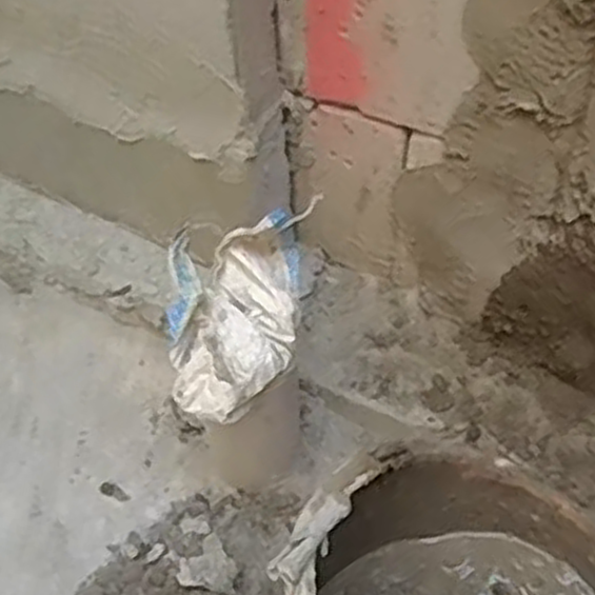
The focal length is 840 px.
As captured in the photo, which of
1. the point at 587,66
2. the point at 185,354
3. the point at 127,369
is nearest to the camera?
the point at 587,66

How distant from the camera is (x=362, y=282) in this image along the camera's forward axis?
89.5 cm

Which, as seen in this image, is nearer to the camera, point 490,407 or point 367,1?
point 367,1

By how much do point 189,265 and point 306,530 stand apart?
0.778 feet

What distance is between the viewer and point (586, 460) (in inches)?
30.39

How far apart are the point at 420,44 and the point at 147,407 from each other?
1.489ft

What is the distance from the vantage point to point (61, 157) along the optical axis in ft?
2.981

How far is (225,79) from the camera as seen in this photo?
0.680m

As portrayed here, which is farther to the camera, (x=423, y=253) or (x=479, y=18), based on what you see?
(x=423, y=253)

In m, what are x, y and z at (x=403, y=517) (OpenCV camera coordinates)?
(0.085, 0.175, 0.667)

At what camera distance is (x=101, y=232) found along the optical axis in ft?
3.063

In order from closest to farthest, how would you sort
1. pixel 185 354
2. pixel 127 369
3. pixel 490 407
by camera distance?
pixel 185 354
pixel 490 407
pixel 127 369

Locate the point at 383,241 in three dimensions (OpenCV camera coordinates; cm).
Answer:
(8.5, -5.5, 84.2)

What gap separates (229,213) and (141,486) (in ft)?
0.928

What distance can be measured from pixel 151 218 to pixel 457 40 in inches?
14.95

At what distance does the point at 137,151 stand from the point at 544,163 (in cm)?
37.3

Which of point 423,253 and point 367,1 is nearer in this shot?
point 367,1

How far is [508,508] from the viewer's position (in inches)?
25.78

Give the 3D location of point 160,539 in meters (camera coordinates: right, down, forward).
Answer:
(-0.126, 0.222, 0.760)

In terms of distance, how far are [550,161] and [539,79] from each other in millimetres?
71

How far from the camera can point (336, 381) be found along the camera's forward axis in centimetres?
84.8

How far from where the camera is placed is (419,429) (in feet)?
2.664

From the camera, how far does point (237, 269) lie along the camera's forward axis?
689 mm
